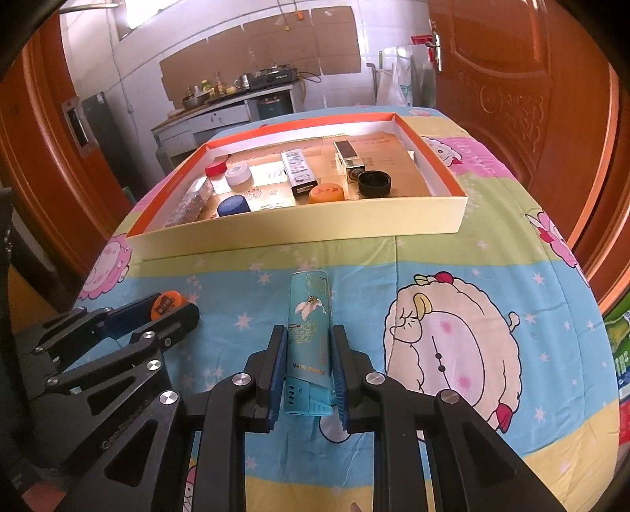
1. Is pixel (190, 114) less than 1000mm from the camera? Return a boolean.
false
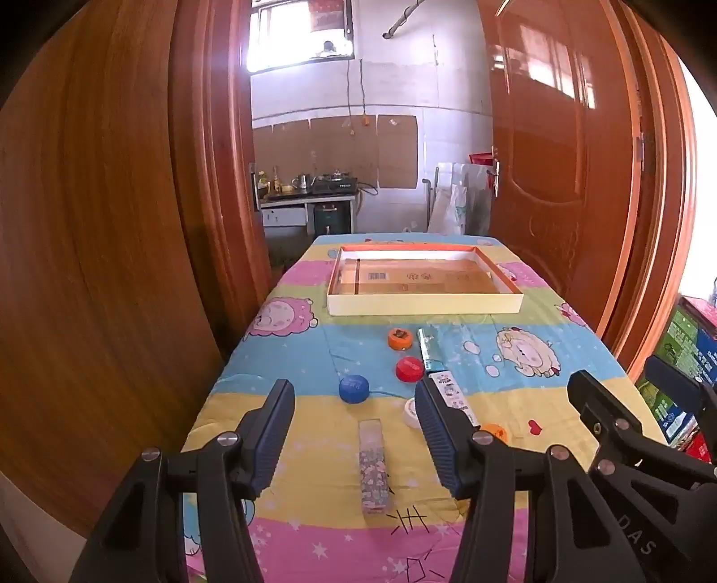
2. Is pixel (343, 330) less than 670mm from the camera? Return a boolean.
true
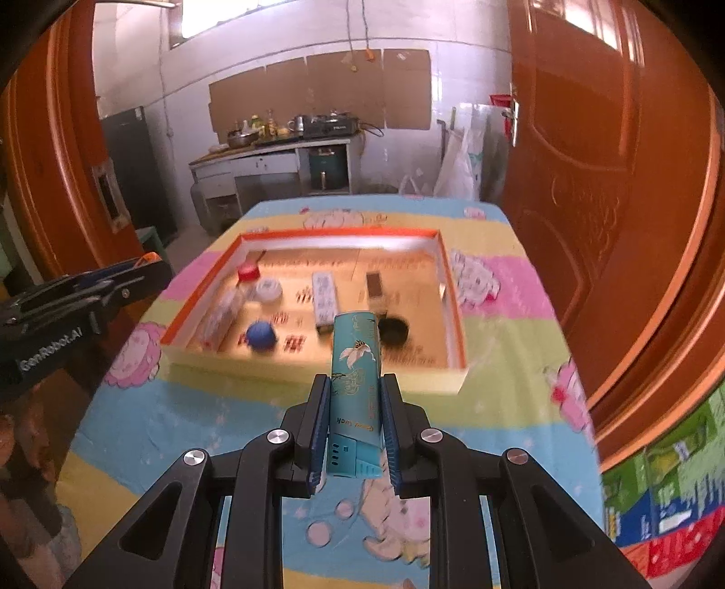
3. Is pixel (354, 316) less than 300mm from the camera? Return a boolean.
true
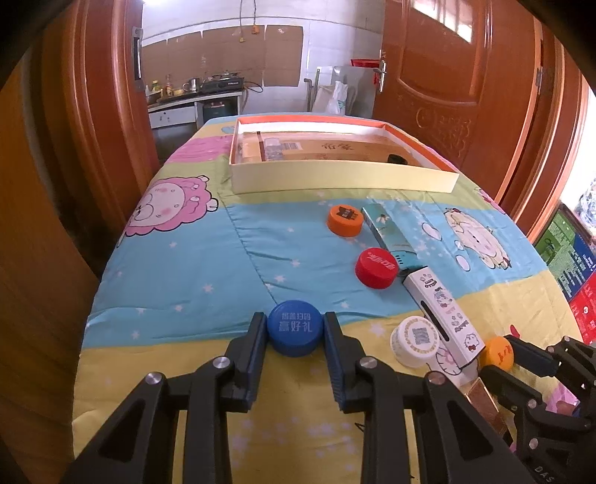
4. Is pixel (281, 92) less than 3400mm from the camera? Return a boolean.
true
